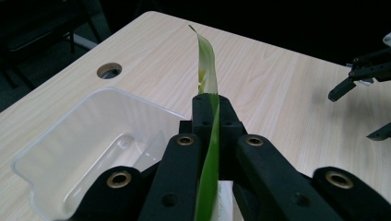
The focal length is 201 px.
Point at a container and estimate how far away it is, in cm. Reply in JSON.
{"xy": [69, 134], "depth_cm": 23.0}
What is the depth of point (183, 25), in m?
0.52
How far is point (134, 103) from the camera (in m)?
0.25
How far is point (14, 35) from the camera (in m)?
0.86
